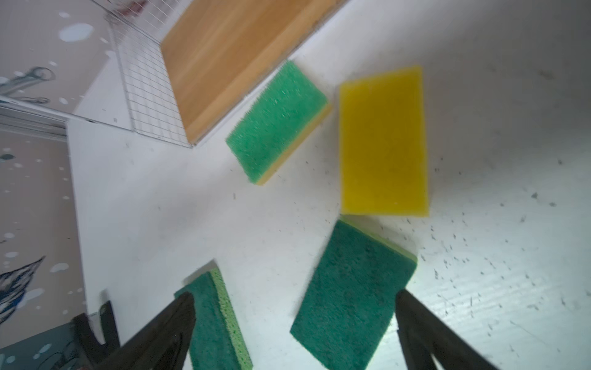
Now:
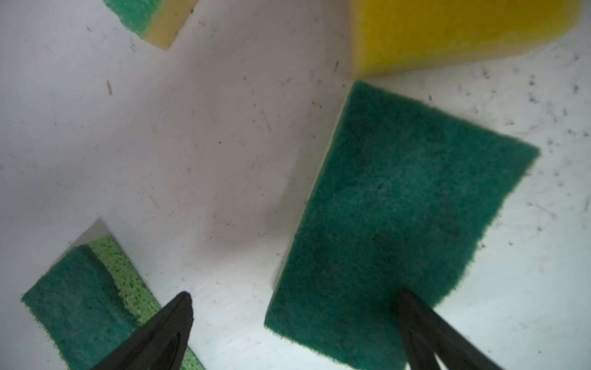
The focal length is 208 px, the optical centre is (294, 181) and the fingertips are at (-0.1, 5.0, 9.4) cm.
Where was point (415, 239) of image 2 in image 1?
[363, 299]
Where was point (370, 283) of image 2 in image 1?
[341, 320]
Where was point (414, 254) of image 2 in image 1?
[363, 308]
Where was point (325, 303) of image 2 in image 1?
[319, 326]
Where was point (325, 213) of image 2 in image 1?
[322, 275]
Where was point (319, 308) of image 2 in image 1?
[316, 327]
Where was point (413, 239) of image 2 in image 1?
[362, 299]
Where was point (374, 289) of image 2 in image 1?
[343, 324]
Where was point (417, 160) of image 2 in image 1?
[362, 259]
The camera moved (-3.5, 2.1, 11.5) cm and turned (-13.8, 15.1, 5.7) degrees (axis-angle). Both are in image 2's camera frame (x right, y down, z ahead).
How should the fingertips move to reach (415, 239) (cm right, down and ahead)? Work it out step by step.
Same point in image 1: (363, 299)
Lens distortion: small
With the camera's turn undone = (363, 299) rotated by (13.8, -15.1, -5.7) degrees = (310, 232)
Disparity in x = 310 - 415 = -105 px
Pixels from centre = 310 - 294 = 16 px
Depth = (focal length * move right - pixels from centre * move ahead) / disparity = (208 * (-3.5) - 16 * 11.5) / (-105) = (-728 - 184) / (-105) = -912 / (-105) = 8.7 cm
Right of the camera ~ 5.0 cm
Down from the camera ~ 2.2 cm
Offset = (right, down, depth) - fingertips = (5.0, 2.2, 8.7) - (-0.1, 5.0, 9.4) = (5.1, -2.8, -0.7) cm
Between the fingers? no
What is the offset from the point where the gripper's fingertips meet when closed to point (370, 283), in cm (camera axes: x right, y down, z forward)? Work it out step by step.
Same point in image 1: (341, 320)
Lens distortion: small
With the camera's turn undone = (341, 320) rotated by (13.8, -15.1, -5.7) degrees = (293, 252)
Disparity in x = 293 - 370 = -77 px
Pixels from centre = 293 - 294 = -1 px
Depth = (focal length * move right - pixels from centre * move ahead) / disparity = (208 * (-3.5) - (-1) * 11.5) / (-77) = (-728 - (-11.5)) / (-77) = -716.5 / (-77) = 9.3 cm
Right of the camera ~ 3.4 cm
Down from the camera ~ 4.3 cm
Offset = (right, down, depth) - fingertips = (3.4, 4.3, 9.3) - (-0.1, 5.0, 9.4) = (3.5, -0.7, -0.1) cm
Between the fingers? maybe
